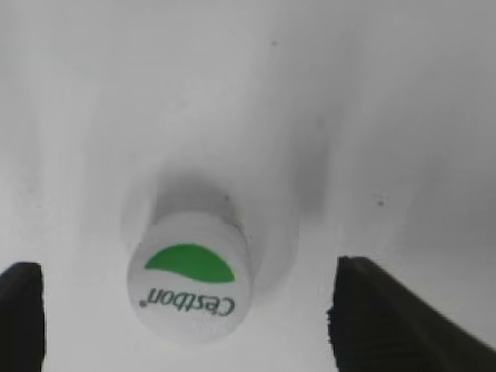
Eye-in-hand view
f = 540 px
How far back from the lens is the cap at (x=191, y=277)? A rough figure will do. Answer: 0.13 meters
